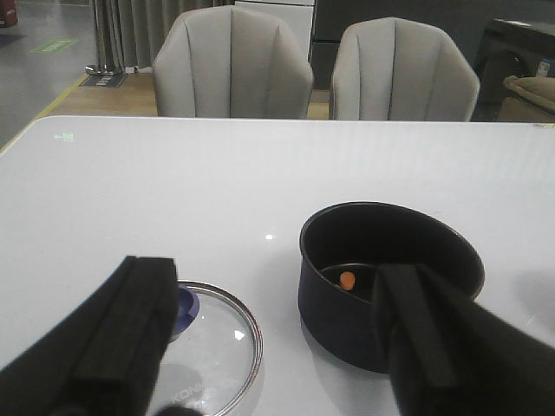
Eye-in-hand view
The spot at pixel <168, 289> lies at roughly 4.0 inches from the camera.
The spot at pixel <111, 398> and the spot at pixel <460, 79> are 57.0 inches apart.
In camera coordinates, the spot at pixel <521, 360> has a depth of 2.8 inches.
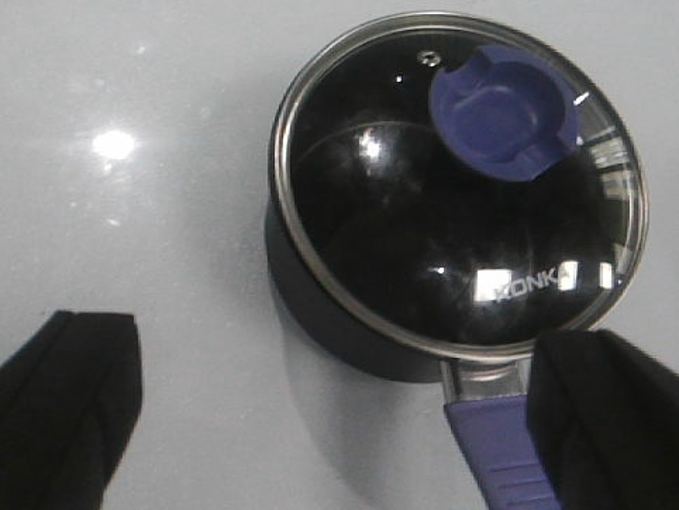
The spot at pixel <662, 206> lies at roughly 17.0 inches from the camera.
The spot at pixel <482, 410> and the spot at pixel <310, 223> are 4.0 inches apart.
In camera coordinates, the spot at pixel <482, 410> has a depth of 11.1 inches.
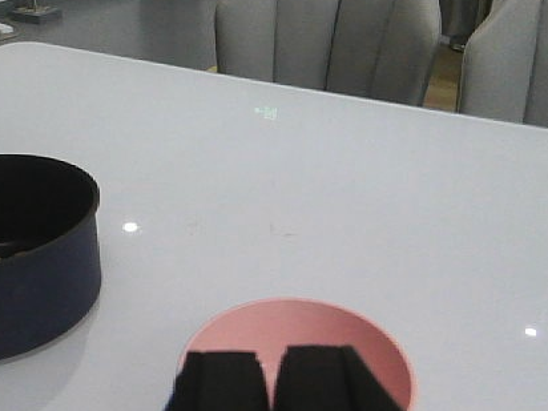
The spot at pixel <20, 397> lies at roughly 16.6 inches from the camera.
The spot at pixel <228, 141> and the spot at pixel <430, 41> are 24.2 inches apart.
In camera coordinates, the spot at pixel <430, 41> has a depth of 49.1 inches.
